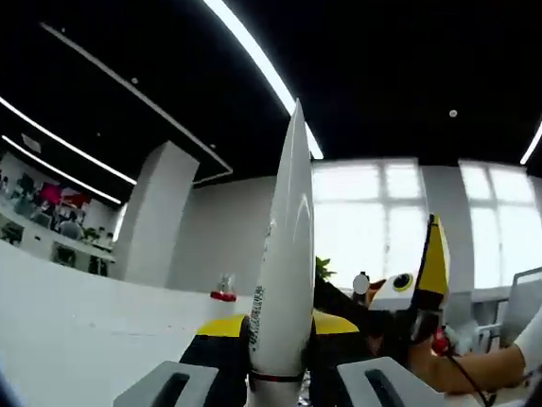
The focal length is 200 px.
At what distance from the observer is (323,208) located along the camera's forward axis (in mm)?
2666

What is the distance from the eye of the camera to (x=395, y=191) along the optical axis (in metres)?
2.28

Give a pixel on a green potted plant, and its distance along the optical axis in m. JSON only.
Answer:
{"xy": [323, 269], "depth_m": 0.974}

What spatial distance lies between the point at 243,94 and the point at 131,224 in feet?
7.40

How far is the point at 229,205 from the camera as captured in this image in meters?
3.47

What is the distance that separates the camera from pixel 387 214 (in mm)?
2228

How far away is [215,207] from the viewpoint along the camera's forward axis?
364.0cm

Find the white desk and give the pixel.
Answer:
(63, 326)

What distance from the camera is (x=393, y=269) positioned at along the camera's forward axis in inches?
76.31

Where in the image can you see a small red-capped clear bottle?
(223, 297)

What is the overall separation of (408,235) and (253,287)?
2.14m

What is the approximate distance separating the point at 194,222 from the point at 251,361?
3.99 metres

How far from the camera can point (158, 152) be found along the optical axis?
8.950ft

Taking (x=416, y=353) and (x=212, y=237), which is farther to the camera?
(x=212, y=237)

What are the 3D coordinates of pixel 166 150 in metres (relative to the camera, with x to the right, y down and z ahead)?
(-1.572, -0.846, 2.691)

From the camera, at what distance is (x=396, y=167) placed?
2.40m

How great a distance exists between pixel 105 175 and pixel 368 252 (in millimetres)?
5518

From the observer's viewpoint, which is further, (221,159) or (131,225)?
(221,159)

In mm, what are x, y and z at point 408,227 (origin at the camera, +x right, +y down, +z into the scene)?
(1684, 254, 2033)

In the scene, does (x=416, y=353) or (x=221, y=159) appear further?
(x=221, y=159)
